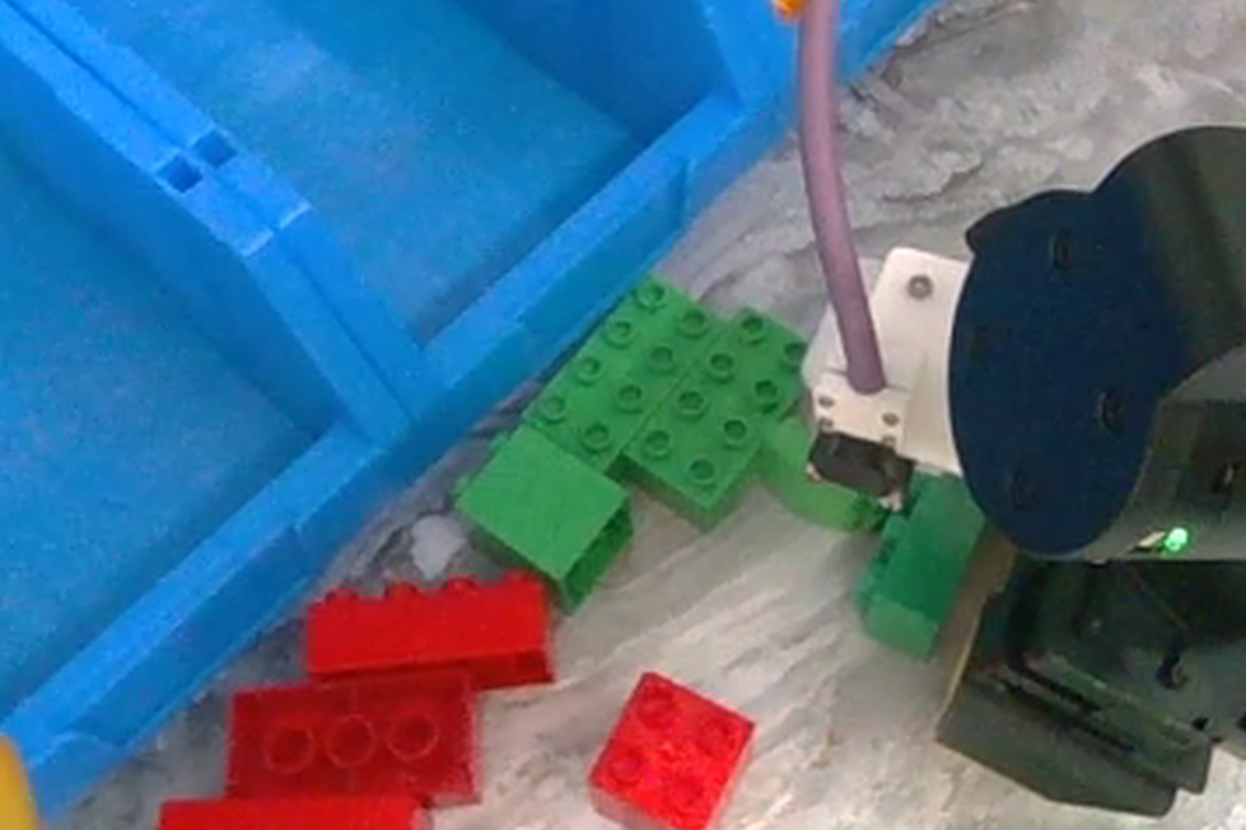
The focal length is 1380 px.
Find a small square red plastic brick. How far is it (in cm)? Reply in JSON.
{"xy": [666, 768], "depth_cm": 33.8}
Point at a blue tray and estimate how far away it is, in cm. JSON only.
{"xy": [92, 85], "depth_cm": 35.9}
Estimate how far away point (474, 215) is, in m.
0.469
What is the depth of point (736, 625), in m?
0.396
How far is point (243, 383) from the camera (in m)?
0.432
